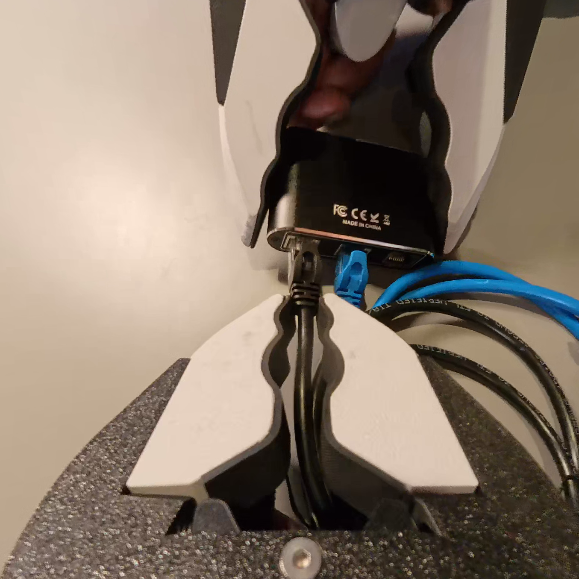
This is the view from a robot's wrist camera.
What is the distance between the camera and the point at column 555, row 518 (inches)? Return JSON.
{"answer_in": 2.1}
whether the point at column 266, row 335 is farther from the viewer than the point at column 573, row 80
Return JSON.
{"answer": false}
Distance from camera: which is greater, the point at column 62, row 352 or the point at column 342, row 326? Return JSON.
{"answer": "point at column 62, row 352"}
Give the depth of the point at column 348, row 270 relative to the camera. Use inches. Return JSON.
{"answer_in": 5.7}
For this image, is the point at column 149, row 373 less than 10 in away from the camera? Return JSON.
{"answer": true}
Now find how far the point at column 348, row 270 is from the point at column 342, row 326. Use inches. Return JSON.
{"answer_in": 1.8}
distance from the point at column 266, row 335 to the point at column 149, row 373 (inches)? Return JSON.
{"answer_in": 3.4}
